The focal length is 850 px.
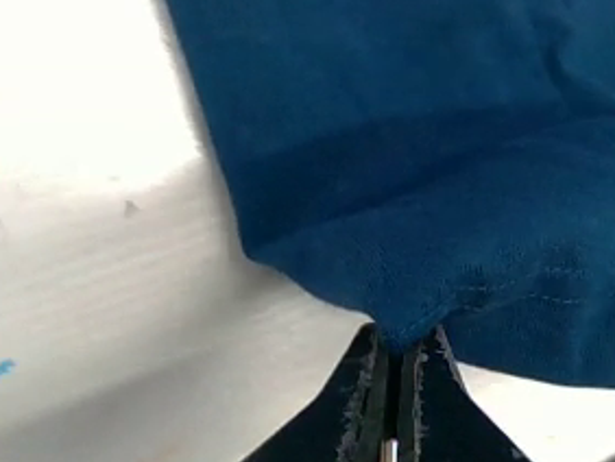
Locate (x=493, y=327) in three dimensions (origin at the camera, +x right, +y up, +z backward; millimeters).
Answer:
(37, -19, -165)

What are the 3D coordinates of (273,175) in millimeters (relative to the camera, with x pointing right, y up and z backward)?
(-6, 12, -179)

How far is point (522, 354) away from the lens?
0.536 feet

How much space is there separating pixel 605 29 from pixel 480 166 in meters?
0.06

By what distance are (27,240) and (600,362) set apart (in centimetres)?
11.2

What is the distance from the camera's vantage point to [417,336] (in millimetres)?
139

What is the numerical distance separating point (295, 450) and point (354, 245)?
0.08 m

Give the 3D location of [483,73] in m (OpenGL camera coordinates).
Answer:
(0.040, 0.036, -0.190)

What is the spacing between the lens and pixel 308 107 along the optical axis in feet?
0.59

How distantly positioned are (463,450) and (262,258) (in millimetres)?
93

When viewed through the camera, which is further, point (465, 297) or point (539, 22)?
point (539, 22)

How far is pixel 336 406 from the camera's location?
108mm

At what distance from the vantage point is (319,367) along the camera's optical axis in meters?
0.19

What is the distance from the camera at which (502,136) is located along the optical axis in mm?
193

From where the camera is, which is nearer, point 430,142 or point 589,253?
point 589,253

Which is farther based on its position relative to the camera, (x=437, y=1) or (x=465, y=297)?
(x=437, y=1)

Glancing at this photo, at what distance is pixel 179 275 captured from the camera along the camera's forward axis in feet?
0.58

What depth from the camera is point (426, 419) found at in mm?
101

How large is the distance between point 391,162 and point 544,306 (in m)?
0.05

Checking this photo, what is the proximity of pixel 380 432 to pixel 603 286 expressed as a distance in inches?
3.29

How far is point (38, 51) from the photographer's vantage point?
6.35 inches
